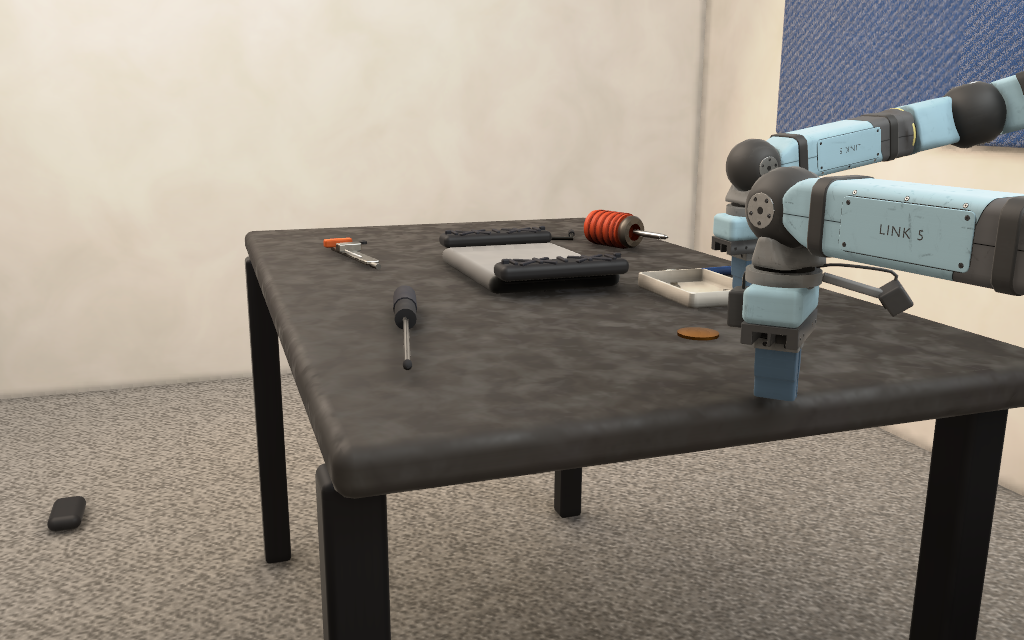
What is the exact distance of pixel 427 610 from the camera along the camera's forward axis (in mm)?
1931

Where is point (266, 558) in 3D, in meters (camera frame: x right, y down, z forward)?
(-0.579, 0.562, 2.114)

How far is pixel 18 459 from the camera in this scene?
273.4cm

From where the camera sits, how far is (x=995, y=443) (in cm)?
106.9

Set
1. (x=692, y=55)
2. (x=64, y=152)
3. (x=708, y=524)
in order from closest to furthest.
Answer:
(x=708, y=524) → (x=64, y=152) → (x=692, y=55)

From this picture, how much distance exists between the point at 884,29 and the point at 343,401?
101.08 inches

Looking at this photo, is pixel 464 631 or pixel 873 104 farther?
pixel 873 104

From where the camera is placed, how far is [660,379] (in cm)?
94.9

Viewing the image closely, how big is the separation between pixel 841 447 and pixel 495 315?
6.529 feet

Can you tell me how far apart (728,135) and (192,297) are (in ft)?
7.42

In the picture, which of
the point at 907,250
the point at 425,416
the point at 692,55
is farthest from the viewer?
the point at 692,55

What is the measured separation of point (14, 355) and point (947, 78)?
10.673ft

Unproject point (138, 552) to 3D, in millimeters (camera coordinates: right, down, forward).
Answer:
(-905, 564, 2174)

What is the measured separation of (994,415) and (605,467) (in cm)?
169.2

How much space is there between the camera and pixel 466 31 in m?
3.54

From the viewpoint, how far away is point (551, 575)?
6.812 feet

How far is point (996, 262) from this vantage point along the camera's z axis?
24.98 inches

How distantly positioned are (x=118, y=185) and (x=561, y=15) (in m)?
1.84

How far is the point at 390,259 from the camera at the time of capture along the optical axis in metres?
1.66

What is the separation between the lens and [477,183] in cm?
369.0

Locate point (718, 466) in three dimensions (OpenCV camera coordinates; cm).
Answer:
(62.2, 44.1, 270.3)

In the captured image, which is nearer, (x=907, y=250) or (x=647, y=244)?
(x=907, y=250)

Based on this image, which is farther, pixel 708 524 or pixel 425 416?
pixel 708 524
